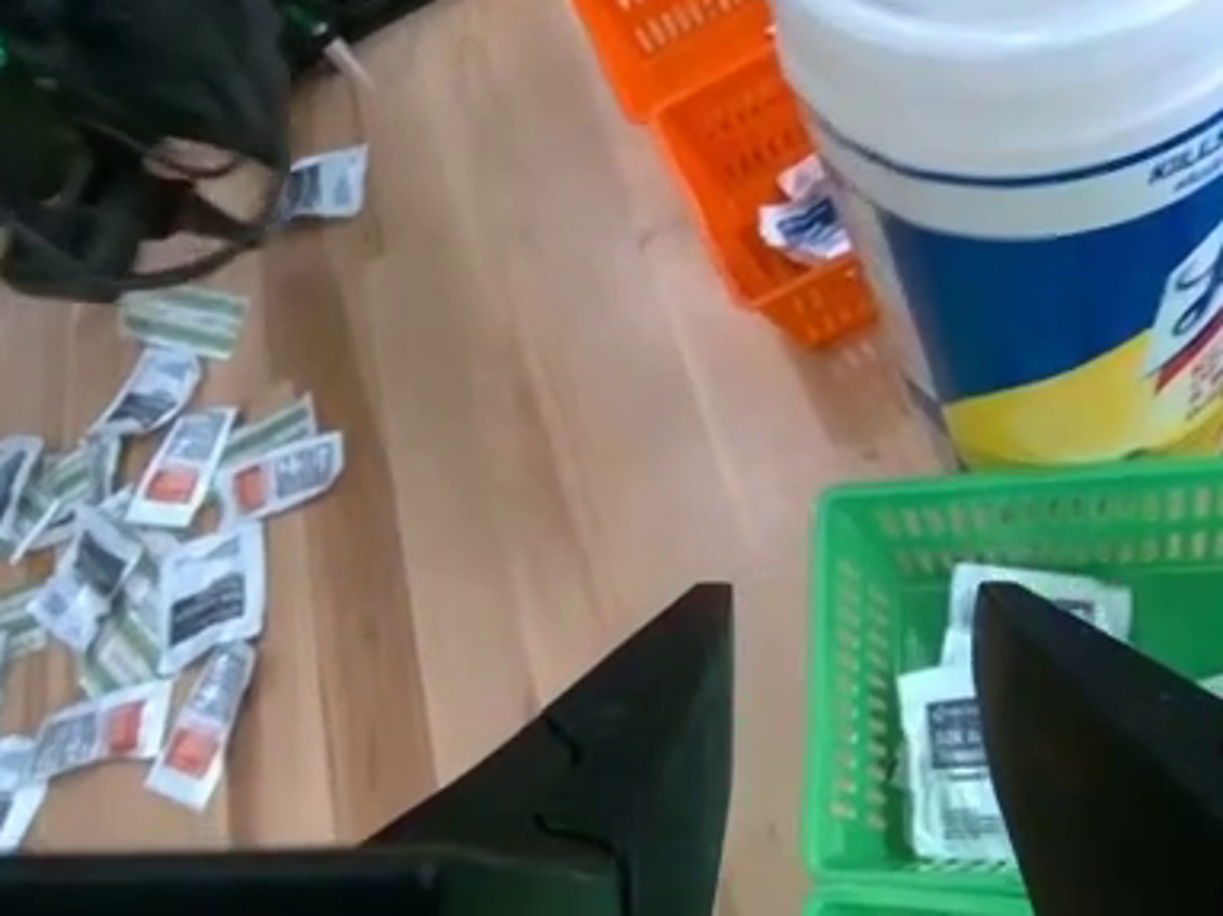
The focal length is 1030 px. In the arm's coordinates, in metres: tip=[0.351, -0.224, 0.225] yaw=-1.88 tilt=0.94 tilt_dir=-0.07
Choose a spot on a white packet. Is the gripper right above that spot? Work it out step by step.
White packet: at (186, 773)
Going straight down, the gripper lands at: (1036, 895)
Offset right in the picture ≈ -0.317 m
Offset up in the picture ≈ 0.052 m
Picture right, in the arm's axes = (cos(yaw), sin(yaw)) = (cos(-1.88), sin(-1.88)) = (-0.304, -0.953)
Picture up, in the arm's axes = (-sin(yaw), cos(yaw)) = (0.953, -0.304)
Move = offset right × picture right + offset up × picture up = -0.317 × (-0.304, -0.953) + 0.052 × (0.953, -0.304) = (0.146, 0.286) m
New position = tip + move = (0.351, -0.224) + (0.146, 0.286) = (0.497, 0.062) m
Distance to move = √(0.146² + 0.286²) = 0.321 m
Lined up (within 0.02 m)? 0.321 ≥ 0.02, so no
